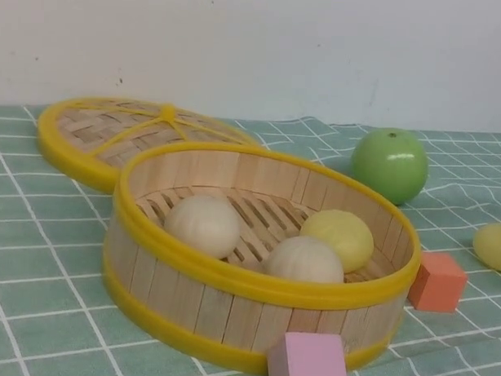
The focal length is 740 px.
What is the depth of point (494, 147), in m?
1.067
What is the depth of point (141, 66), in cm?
77.7
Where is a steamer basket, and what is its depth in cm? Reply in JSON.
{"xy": [206, 303], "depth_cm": 42.4}
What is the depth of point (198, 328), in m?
0.432
